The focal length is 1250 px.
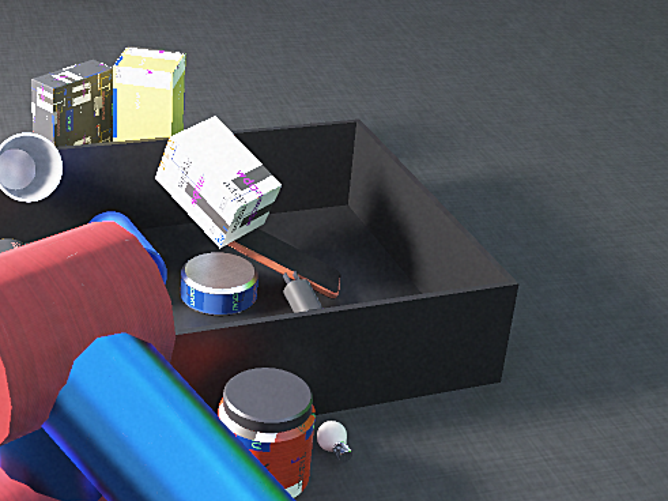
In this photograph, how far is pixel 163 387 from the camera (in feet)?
2.389

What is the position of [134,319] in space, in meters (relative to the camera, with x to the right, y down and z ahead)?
(-0.119, 0.041, 0.742)

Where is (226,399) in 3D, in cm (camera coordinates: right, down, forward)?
(-9.3, 12.9, 108.2)

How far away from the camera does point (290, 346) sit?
1.173 metres

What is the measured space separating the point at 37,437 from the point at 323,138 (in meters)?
0.851

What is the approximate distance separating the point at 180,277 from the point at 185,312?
0.073m

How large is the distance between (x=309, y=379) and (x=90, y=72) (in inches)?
20.01

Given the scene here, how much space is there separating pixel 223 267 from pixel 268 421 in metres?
0.349

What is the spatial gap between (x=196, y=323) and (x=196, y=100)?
60.4 cm

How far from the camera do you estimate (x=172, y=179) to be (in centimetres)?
136.2

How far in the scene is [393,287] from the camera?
4.732ft

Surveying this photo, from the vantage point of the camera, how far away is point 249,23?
85.25 inches

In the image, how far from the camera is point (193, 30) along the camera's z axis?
211.4cm

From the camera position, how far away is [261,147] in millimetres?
1516

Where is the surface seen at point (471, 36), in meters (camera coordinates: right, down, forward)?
(0.242, -0.378, 2.205)

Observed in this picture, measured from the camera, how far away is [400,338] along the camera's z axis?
4.006 feet

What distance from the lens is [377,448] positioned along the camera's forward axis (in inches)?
46.99
